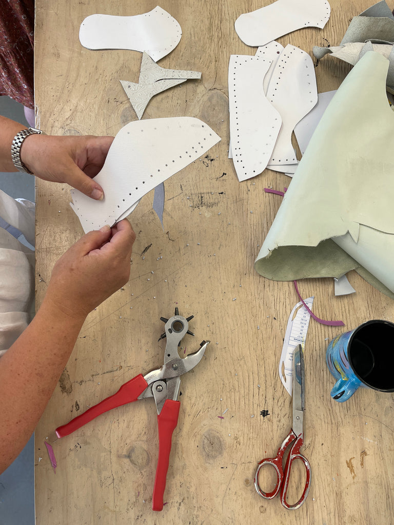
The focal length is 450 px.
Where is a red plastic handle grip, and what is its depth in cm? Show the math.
Location: (164, 448)
Edge pixels: (156, 509), (171, 399)
Size in pixels = √((171 - 156)² + (509 - 399)²) = 111 px
Real size ≈ 13.6 cm
Distance = focal length · real size / size in pixels = 450 · 13.6 / 111 = 55.1 cm
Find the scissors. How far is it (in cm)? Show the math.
Location: (289, 440)
Edge pixels: (282, 505), (300, 344)
Size in pixels = √((300 - 282)² + (505 - 344)²) = 162 px
Real size ≈ 19.9 cm
Distance = focal length · real size / size in pixels = 450 · 19.9 / 162 = 55.3 cm
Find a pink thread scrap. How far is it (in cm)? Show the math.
Location: (315, 316)
Edge pixels: (292, 281), (343, 326)
Size in pixels = √((343 - 292)² + (326 - 281)²) = 68 px
Real size ≈ 8.9 cm
Distance = focal length · real size / size in pixels = 450 · 8.9 / 68 = 58.9 cm
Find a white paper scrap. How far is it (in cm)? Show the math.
Location: (141, 165)
Edge pixels: (79, 216), (198, 119)
Size in pixels = √((198 - 79)² + (216 - 119)²) = 154 px
Real size ≈ 18.0 cm
Distance = focal length · real size / size in pixels = 450 · 18.0 / 154 = 52.6 cm
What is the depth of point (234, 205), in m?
0.62
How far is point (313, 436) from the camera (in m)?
0.56
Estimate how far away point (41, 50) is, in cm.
65.0
